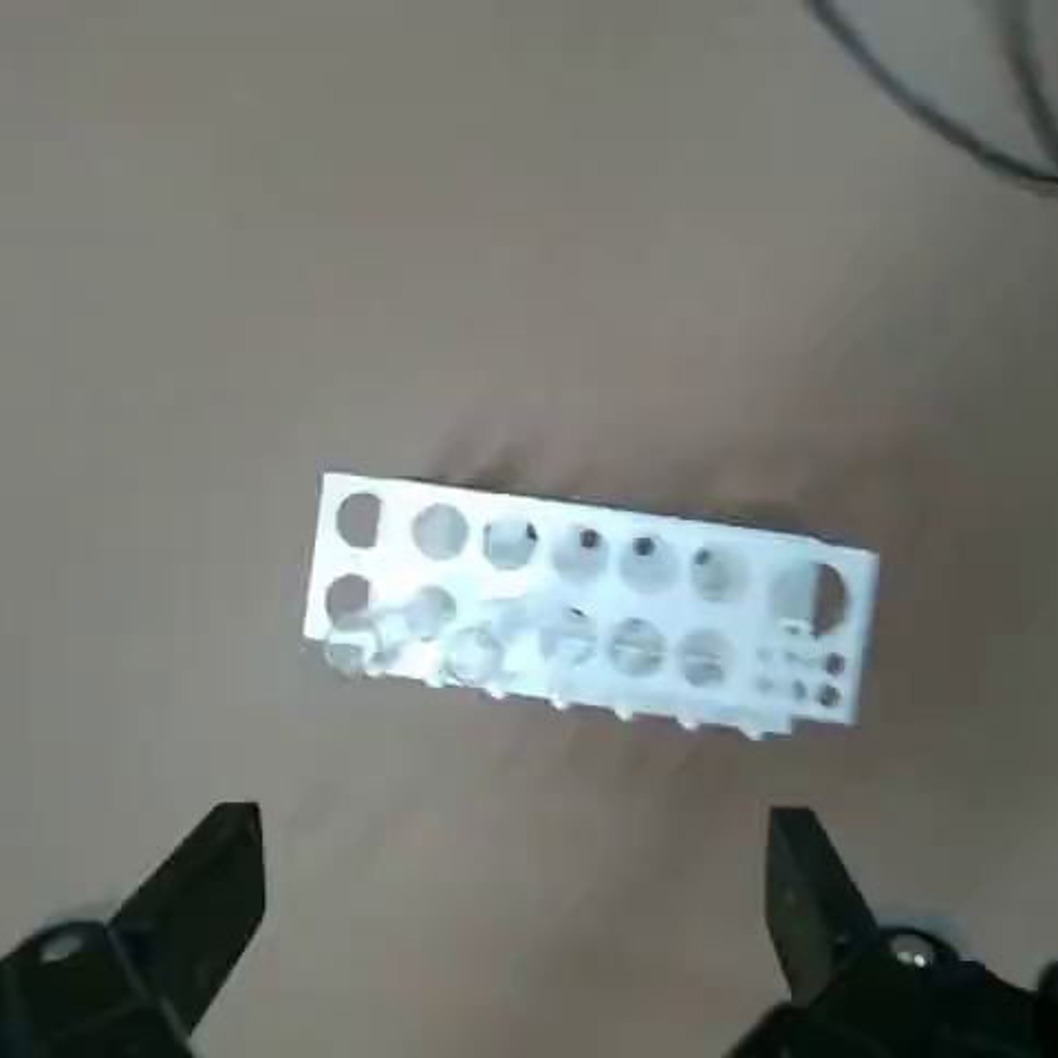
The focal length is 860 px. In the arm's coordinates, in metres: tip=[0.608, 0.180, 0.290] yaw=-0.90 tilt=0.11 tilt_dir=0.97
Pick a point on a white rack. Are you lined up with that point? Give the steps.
White rack: at (596, 607)
Where the gripper would land: (568, 656)
Gap right in the image ~ 0.011 m
Gap up in the image ~ 0.021 m
Image right, in the arm's axes = (cos(yaw), sin(yaw)) = (cos(-0.90), sin(-0.90)) = (0.622, -0.783)
Image up, in the arm's axes = (-sin(yaw), cos(yaw)) = (0.783, 0.622)
Move = gap right * image right + gap up * image up = 0.011 * (0.622, -0.783) + 0.021 * (0.783, 0.622) = (0.023, 0.004) m
New position = tip + move = (0.608, 0.180) + (0.023, 0.004) = (0.631, 0.184) m
Length of the move = sqrt(0.023**2 + 0.004**2) = 0.023 m
Lined up (within 0.02 m)? 0.023 >= 0.02, so no
